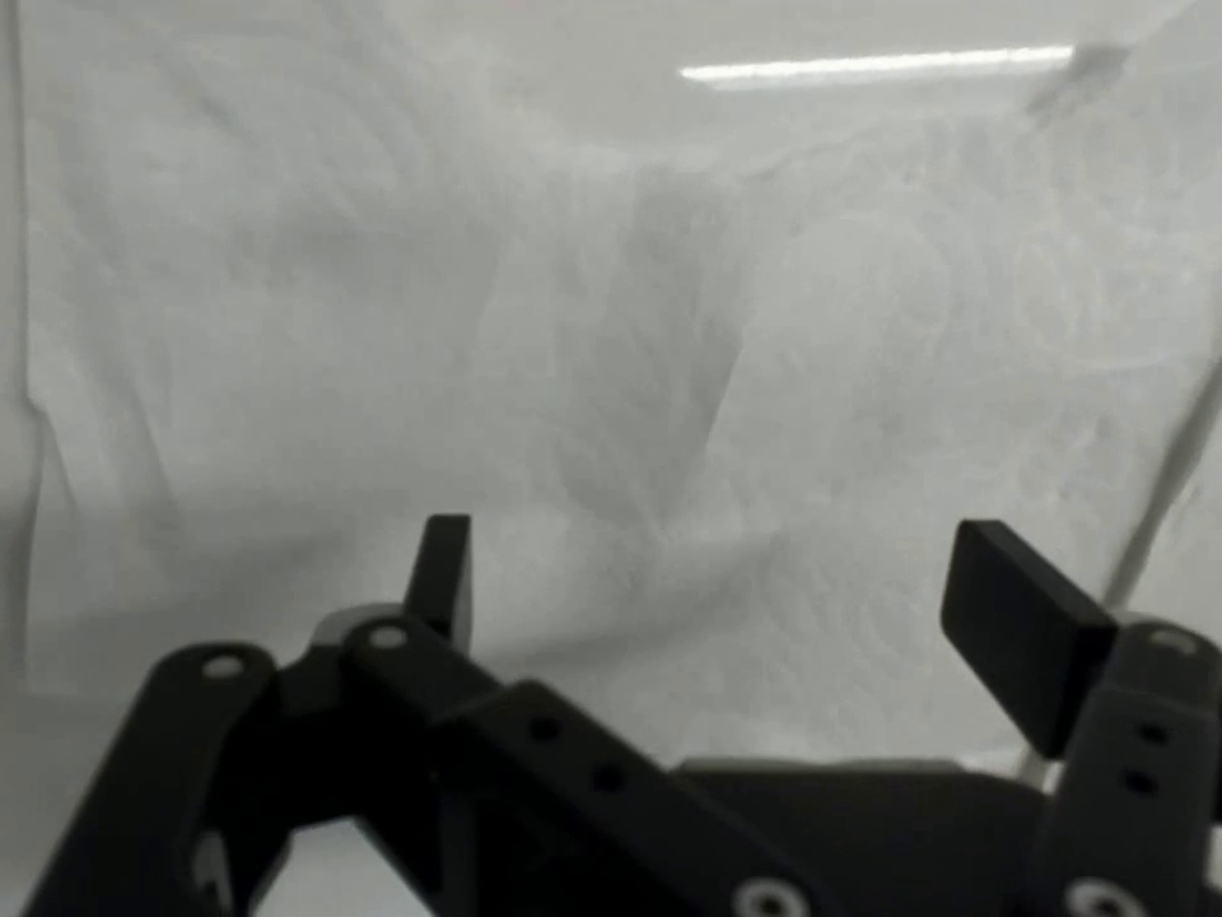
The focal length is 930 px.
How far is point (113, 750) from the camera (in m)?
0.096
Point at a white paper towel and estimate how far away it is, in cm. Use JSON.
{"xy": [772, 339], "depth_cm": 17.9}
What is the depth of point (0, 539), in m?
0.187
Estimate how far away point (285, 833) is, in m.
0.115
